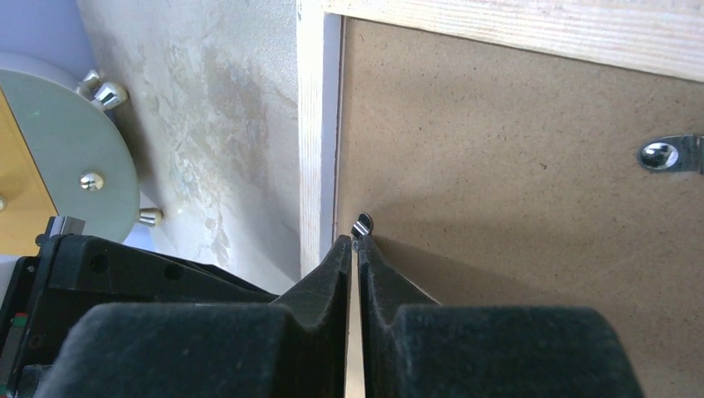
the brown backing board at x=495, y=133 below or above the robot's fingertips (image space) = above
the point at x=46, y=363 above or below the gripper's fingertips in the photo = below
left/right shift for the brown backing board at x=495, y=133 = 4.0 cm right
